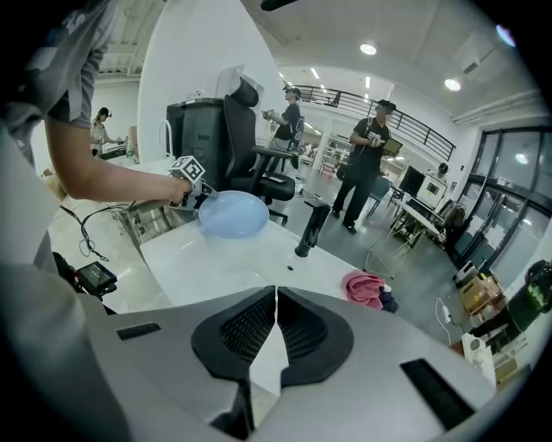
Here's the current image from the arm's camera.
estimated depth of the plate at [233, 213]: 482mm
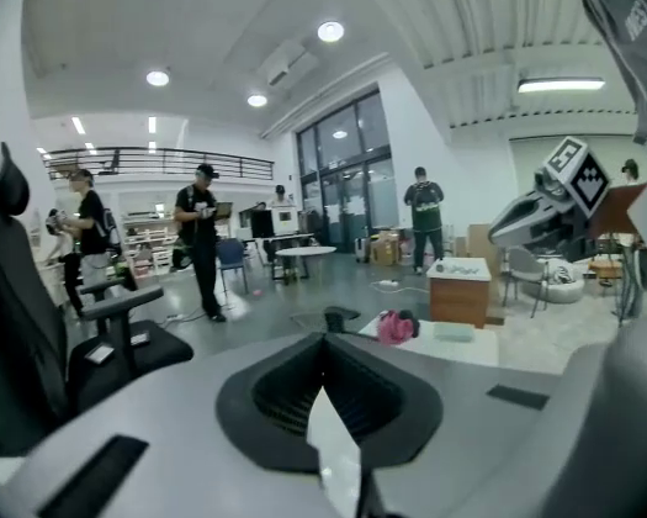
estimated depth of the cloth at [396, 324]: 521mm
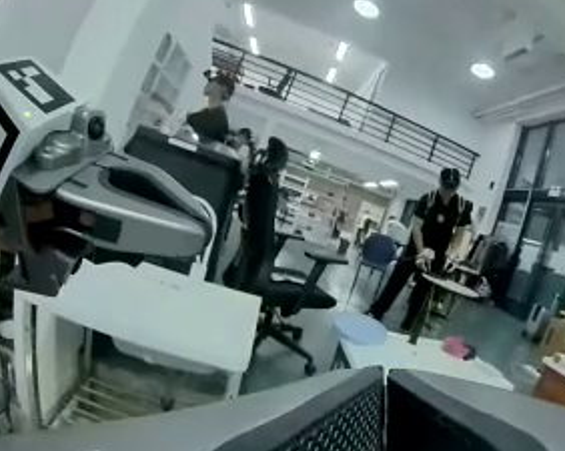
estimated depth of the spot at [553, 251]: 4104mm
